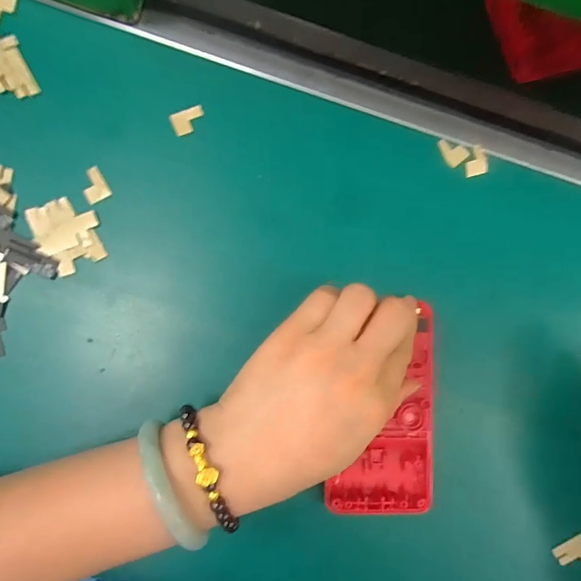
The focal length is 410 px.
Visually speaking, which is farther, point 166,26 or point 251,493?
point 166,26

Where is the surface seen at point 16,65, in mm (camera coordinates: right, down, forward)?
(-151, -122, 241)

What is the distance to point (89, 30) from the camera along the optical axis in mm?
248

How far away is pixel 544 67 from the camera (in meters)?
0.265

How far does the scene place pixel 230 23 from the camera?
10.24 inches

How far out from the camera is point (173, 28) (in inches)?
10.08

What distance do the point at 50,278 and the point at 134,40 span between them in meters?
0.143

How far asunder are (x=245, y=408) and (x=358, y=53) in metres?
0.218

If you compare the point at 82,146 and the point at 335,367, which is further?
the point at 82,146

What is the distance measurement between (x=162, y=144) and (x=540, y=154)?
0.765 feet

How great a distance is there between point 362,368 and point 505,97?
209 millimetres

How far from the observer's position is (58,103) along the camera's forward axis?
241 millimetres

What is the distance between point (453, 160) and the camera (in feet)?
0.855

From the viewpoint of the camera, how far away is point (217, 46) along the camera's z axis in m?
0.259

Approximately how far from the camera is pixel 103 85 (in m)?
0.246

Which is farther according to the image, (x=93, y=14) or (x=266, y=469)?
(x=93, y=14)

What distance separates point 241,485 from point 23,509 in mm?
94

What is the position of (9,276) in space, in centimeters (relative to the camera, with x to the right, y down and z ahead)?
(-15.4, -0.6, 22.6)

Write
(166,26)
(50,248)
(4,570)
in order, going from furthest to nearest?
(166,26)
(50,248)
(4,570)

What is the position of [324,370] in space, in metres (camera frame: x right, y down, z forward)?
(0.015, 0.037, 0.180)

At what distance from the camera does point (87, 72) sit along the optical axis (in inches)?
9.64

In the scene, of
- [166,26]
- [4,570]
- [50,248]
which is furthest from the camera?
[166,26]

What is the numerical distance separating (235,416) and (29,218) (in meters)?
0.161
